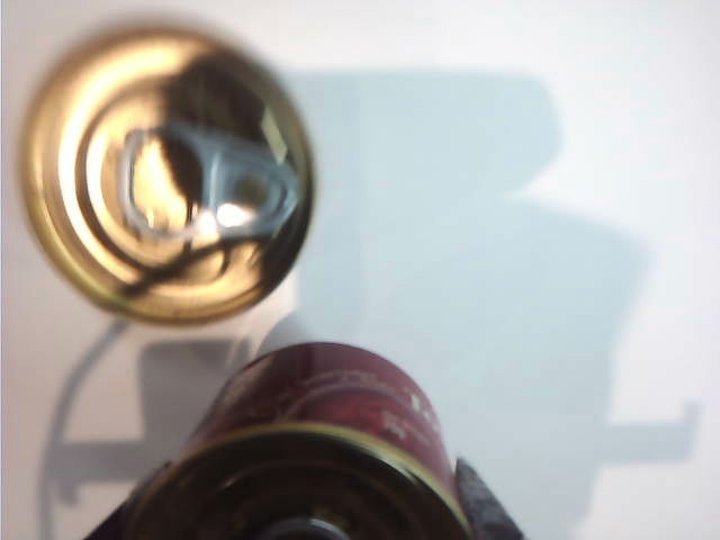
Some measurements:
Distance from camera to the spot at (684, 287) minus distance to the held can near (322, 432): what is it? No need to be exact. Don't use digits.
seven centimetres
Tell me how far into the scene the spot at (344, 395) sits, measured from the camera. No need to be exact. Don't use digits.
nine centimetres
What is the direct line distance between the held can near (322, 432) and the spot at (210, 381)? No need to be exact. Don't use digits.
eight centimetres
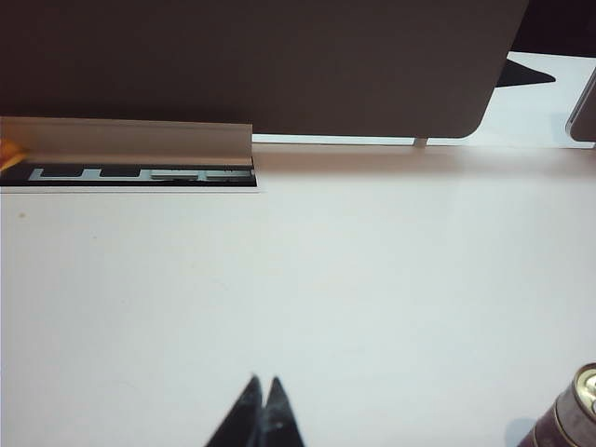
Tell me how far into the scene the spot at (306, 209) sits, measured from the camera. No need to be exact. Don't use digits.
fifty-nine centimetres
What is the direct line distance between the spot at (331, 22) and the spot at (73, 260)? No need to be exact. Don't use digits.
forty-six centimetres
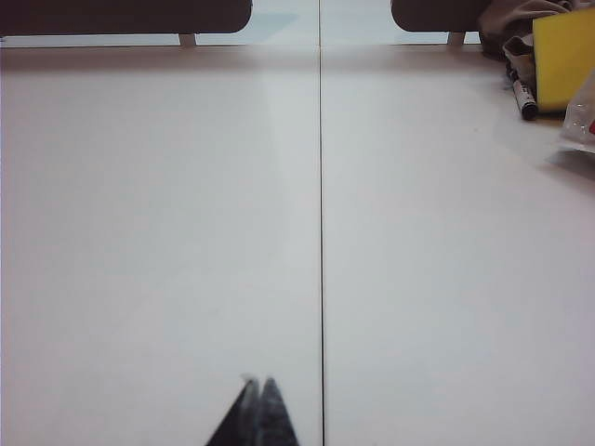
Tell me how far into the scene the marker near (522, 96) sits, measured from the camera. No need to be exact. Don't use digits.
forty-six centimetres
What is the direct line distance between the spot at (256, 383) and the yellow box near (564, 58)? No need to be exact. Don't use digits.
forty-four centimetres
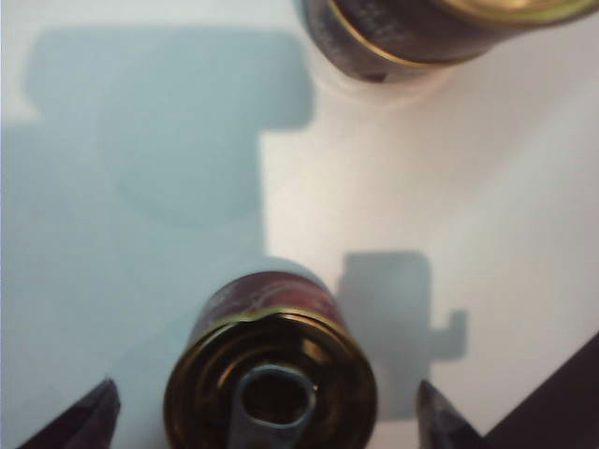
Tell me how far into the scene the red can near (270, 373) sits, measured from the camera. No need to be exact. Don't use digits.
eleven centimetres
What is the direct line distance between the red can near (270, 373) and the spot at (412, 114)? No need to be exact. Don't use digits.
nine centimetres
